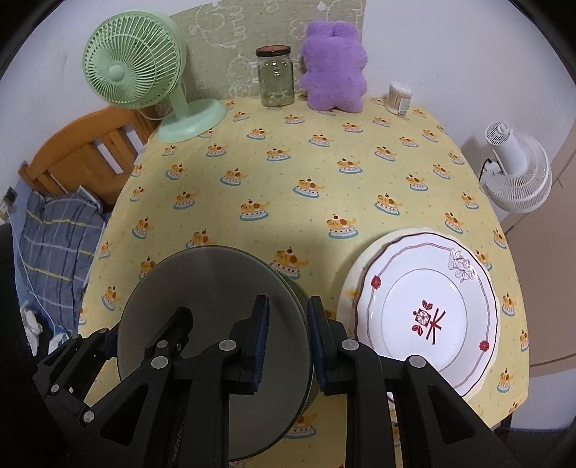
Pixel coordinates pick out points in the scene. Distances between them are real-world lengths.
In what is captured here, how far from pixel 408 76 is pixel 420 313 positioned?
1.851 ft

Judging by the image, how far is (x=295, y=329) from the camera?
0.103 meters

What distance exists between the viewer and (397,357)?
6.83 inches

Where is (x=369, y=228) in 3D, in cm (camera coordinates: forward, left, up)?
(26.8, -10.6, 2.3)

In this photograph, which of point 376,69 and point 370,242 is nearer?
point 370,242

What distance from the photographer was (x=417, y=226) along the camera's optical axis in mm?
265

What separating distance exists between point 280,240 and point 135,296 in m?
0.179

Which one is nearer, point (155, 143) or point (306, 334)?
point (306, 334)

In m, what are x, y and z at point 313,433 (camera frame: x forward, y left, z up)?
(0.163, -0.028, -0.188)

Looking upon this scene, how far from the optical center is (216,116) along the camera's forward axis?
1.321 feet

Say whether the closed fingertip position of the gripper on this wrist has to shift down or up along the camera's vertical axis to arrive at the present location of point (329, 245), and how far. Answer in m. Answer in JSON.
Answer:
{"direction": "up", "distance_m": 0.038}

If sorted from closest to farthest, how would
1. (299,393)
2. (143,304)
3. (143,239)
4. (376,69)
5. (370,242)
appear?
(299,393)
(143,304)
(370,242)
(143,239)
(376,69)

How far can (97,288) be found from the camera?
245 millimetres

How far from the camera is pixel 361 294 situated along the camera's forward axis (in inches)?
6.99

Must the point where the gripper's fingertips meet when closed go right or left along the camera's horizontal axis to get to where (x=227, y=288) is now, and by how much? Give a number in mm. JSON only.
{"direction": "left", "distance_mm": 38}

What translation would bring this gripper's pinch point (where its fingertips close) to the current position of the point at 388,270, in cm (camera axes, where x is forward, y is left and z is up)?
(6.2, -9.4, 1.5)

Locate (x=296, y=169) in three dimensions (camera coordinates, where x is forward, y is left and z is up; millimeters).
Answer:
(321, -15, 117)

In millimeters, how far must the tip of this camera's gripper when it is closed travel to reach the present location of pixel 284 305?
20

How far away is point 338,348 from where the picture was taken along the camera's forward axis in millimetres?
76

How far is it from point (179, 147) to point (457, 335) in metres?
0.537

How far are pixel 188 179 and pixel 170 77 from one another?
18.8 centimetres

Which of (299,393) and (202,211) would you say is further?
(202,211)

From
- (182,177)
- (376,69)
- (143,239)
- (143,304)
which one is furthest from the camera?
(376,69)

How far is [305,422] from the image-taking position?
0.559 ft

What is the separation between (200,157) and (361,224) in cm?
29.3

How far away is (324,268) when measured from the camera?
0.247m

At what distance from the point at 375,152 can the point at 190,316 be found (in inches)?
14.31
